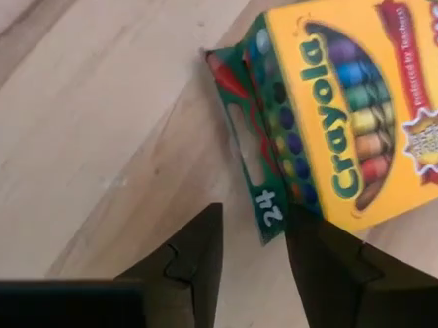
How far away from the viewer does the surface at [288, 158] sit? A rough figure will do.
About 104 millimetres.

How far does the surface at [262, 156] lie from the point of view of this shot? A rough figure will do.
About 115 millimetres.

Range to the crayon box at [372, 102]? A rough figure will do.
About 98 millimetres.

